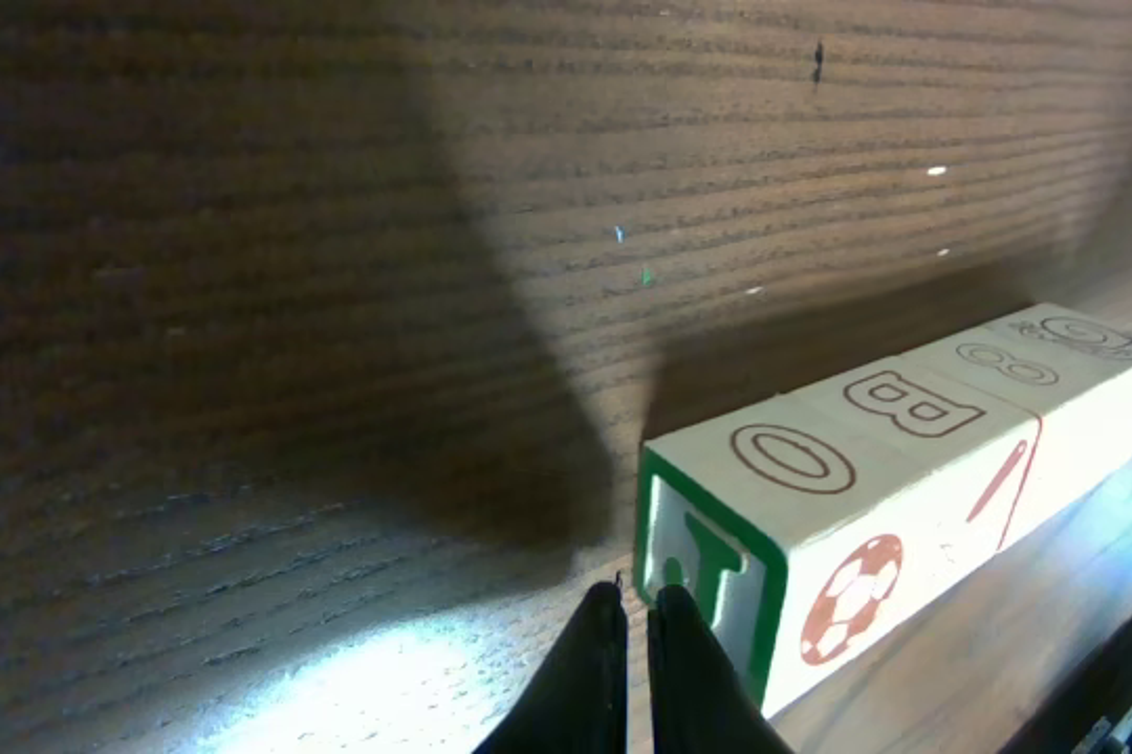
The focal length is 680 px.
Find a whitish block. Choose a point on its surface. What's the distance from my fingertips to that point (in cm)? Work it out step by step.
Where the fingertips would meet: at (630, 619), depth ≈ 9.5 cm
Whitish block: at (1078, 369), depth ≈ 12.6 cm
Forward = object depth − fingertip depth = 12.6 − 9.5 = 3.1 cm
Right of the fingertips ≈ 8.3 cm
Down from the fingertips ≈ -3.5 cm
Total distance = √(forward² + right² + down²) = √(3.1² + 8.3² + (-3.5)²) = 9.5 cm
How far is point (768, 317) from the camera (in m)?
0.10
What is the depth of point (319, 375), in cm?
6.7
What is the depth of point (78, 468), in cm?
5.8
